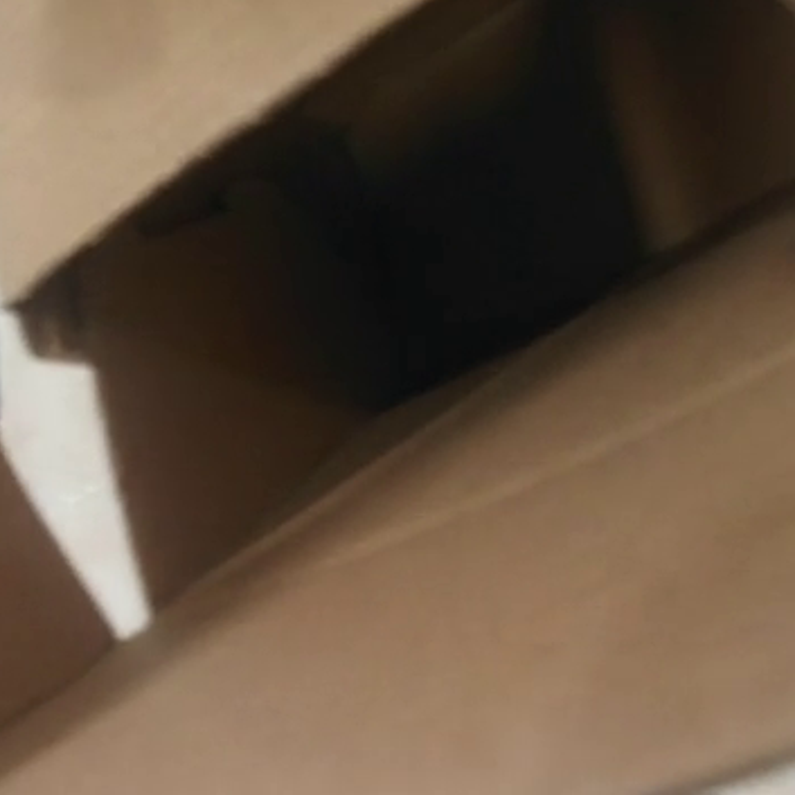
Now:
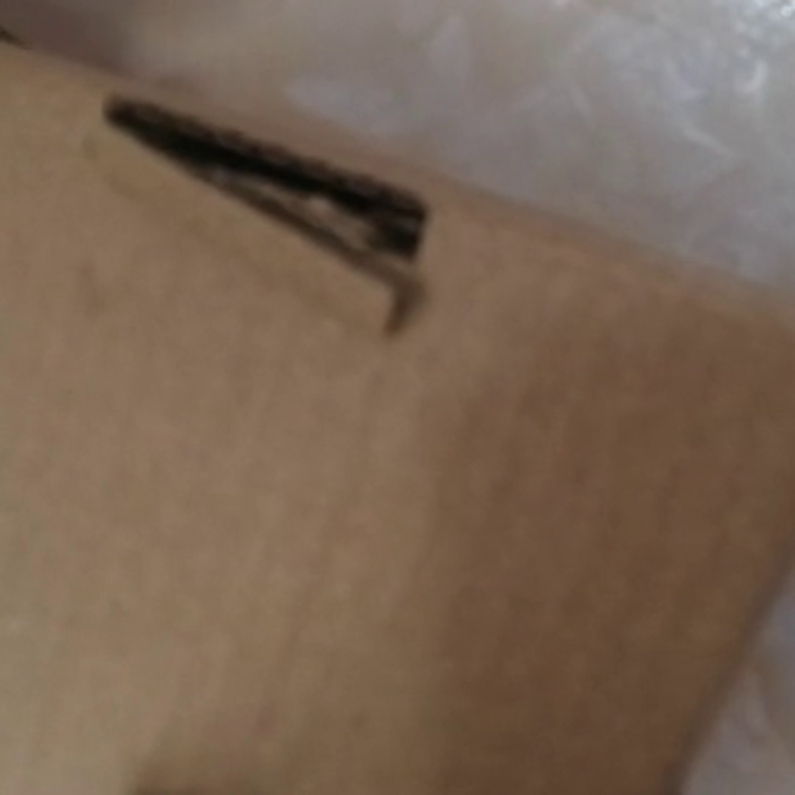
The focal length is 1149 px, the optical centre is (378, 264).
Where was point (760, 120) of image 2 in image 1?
out of view
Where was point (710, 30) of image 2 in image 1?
out of view
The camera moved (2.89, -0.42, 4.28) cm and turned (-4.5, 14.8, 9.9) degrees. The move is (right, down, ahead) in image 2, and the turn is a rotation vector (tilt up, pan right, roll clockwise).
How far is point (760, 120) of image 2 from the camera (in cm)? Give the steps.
Match in image 1: out of view, so can't triangulate
Depth ≈ 13.9 cm
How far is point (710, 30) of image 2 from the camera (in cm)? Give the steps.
Match in image 1: out of view, so can't triangulate
Depth ≈ 14.1 cm
